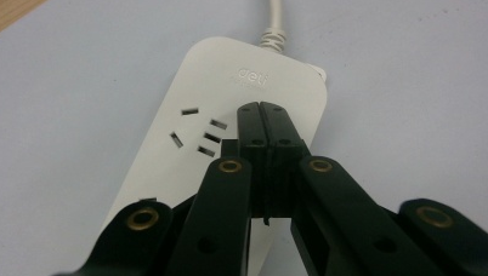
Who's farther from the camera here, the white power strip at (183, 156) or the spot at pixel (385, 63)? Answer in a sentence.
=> The more distant is the spot at pixel (385, 63).
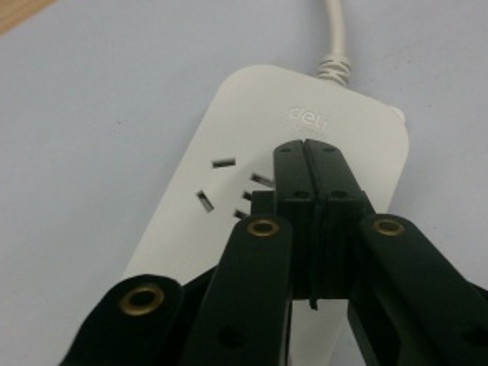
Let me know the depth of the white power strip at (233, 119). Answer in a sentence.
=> It's 5.1 inches away.
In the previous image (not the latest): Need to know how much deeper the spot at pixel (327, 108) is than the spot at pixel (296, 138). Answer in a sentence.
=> The spot at pixel (327, 108) is farther by 2.4 inches.
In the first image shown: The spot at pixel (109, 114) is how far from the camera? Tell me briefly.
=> Roughly 6.2 inches from the viewpoint.
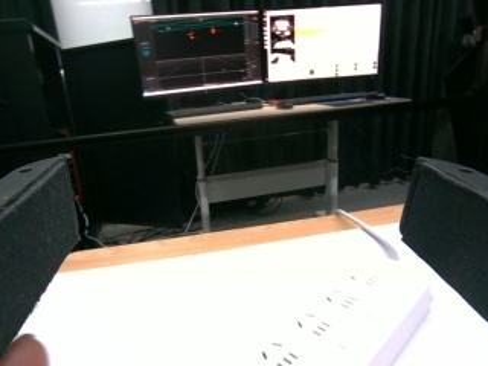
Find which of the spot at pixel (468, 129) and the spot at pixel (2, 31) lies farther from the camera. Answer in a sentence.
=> I'd go with the spot at pixel (468, 129).
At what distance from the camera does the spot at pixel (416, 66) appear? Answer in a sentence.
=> Its depth is about 101.8 inches.
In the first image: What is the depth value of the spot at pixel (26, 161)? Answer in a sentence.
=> That's 6.2 inches.
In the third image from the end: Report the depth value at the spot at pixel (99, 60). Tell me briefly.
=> Roughly 6.6 inches from the viewpoint.
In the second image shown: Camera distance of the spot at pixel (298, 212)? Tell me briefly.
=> Estimated at 3.2 inches.
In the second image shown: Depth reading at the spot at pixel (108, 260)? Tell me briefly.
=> Approximately 6.1 inches.
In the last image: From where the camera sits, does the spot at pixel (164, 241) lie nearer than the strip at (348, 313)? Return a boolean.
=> False
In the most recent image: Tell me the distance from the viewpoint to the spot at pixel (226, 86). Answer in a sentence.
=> It's 67.8 inches away.
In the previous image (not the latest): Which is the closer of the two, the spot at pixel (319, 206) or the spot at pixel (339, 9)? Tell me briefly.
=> The spot at pixel (319, 206).
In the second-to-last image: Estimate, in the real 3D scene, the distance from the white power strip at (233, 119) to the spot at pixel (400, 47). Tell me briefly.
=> Somewhere around 3.5 inches.
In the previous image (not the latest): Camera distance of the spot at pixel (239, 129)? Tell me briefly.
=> Maybe 5.0 inches.
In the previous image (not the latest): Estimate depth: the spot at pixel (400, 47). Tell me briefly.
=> 6.2 inches or so.
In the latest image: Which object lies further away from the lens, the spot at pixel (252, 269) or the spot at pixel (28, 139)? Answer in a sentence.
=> The farther one is the spot at pixel (28, 139).
